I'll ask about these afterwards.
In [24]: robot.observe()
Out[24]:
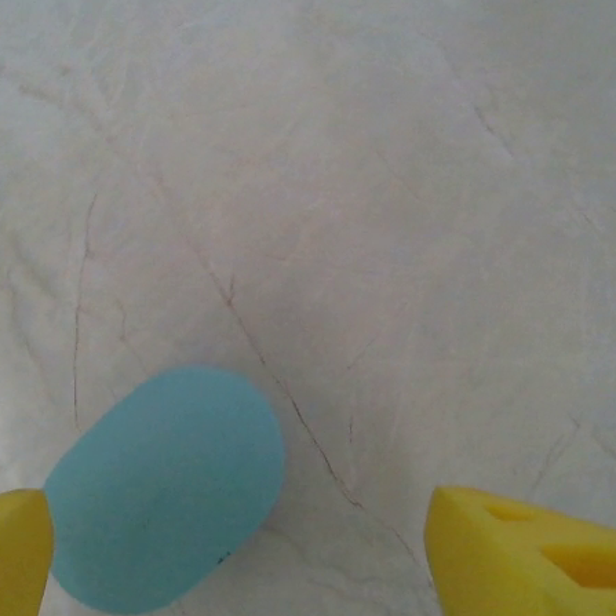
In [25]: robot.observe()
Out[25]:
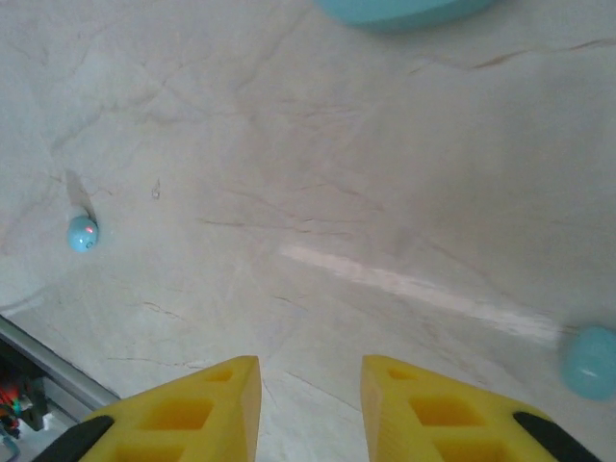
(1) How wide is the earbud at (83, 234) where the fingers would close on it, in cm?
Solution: 1.7 centimeters
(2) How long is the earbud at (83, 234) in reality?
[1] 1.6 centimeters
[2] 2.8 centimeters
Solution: [2]
